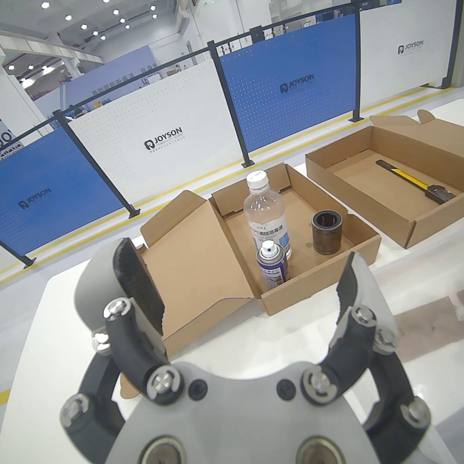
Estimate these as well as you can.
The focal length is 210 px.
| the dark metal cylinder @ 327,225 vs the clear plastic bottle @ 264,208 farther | dark metal cylinder |
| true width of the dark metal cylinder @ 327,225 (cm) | 4.7 |
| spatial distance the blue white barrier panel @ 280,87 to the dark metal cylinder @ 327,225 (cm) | 232.0 |
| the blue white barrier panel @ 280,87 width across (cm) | 92.1 |
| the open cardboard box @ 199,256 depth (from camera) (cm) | 41.5 |
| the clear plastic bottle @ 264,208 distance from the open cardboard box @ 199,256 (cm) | 17.0 |
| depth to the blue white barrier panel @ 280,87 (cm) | 209.7 |
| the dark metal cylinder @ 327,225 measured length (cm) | 8.1 |
